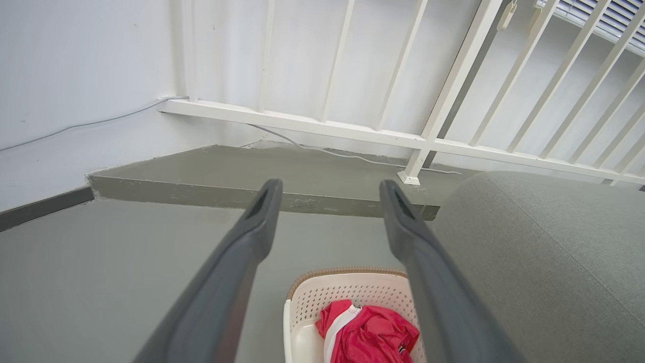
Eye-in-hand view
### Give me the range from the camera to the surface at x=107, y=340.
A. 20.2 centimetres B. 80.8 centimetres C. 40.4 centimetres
C. 40.4 centimetres

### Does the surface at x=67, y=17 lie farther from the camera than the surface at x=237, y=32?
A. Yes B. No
B. No

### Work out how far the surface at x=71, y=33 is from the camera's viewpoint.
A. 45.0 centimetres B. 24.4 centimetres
A. 45.0 centimetres

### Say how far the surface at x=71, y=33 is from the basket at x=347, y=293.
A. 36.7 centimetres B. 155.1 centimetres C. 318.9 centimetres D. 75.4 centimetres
D. 75.4 centimetres

